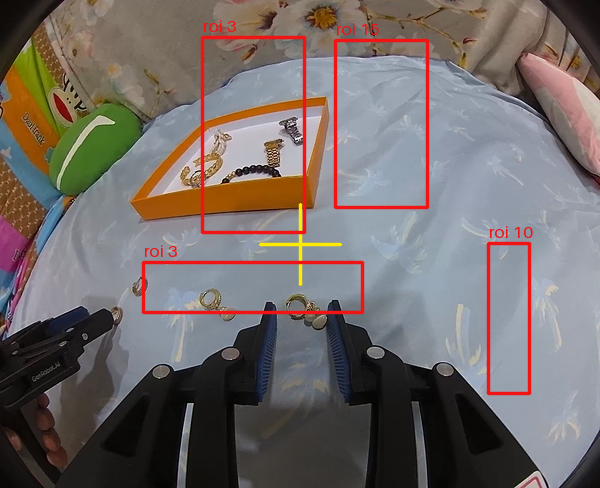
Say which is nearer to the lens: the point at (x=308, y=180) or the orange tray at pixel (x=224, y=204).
Of the point at (x=308, y=180) and the orange tray at pixel (x=224, y=204), nearest the camera position is the point at (x=308, y=180).
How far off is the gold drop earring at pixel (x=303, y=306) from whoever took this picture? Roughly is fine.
The camera is separated from the gold drop earring at pixel (x=303, y=306) by 134 millimeters.
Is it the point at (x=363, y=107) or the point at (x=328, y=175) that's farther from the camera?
In terms of distance to the camera, between the point at (x=363, y=107) and the point at (x=328, y=175) the larger belongs to the point at (x=363, y=107).
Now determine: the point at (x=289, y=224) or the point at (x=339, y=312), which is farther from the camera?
For the point at (x=289, y=224) versus the point at (x=339, y=312), the deeper object is the point at (x=289, y=224).
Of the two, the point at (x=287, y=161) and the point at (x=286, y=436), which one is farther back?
Looking at the point at (x=287, y=161) and the point at (x=286, y=436), the one further back is the point at (x=287, y=161).
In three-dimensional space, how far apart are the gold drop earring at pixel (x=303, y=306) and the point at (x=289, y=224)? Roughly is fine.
As the crow flies, the gold drop earring at pixel (x=303, y=306) to the point at (x=289, y=224) is 68 millimeters.
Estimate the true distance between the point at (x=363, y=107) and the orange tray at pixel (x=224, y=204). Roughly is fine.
As the crow flies, the point at (x=363, y=107) to the orange tray at pixel (x=224, y=204) is 256 millimeters.
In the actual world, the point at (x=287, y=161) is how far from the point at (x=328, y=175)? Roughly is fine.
A straight line from the point at (x=287, y=161) to the point at (x=328, y=175) would be 57 millimeters long.
